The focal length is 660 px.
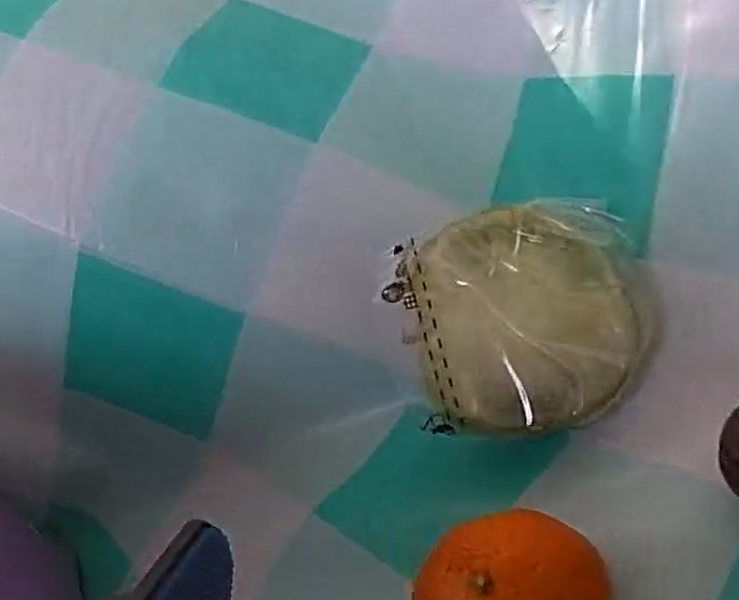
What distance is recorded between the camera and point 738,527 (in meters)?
0.124

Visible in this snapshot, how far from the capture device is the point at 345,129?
203 millimetres

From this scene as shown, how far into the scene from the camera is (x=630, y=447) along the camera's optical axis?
0.155 m

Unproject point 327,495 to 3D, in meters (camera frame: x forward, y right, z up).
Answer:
(0.196, -0.014, -0.059)

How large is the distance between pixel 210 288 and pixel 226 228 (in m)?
0.018

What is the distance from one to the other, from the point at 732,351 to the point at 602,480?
47 millimetres

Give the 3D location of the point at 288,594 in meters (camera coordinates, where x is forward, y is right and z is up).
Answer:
(0.176, -0.026, -0.083)

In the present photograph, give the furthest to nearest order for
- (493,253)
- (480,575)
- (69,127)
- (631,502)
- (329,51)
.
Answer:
(329,51), (69,127), (493,253), (631,502), (480,575)

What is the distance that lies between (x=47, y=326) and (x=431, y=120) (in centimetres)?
14.3

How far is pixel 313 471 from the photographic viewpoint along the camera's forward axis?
0.204 meters

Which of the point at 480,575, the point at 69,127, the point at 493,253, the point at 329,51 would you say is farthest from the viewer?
the point at 329,51

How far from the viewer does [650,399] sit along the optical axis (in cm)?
15.9

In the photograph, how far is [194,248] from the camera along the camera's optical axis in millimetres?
192

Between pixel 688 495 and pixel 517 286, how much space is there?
0.219 ft

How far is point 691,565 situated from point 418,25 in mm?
195

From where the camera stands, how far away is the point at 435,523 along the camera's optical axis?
0.555 ft

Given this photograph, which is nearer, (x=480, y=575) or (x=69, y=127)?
(x=480, y=575)

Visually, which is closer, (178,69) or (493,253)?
(493,253)

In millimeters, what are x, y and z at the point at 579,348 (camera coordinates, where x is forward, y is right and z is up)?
(157, 51, -12)

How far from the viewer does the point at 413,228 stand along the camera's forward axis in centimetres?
19.7

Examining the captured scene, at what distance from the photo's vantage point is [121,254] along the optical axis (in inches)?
7.52

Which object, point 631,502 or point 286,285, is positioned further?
point 286,285

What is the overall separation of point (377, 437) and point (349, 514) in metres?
0.027
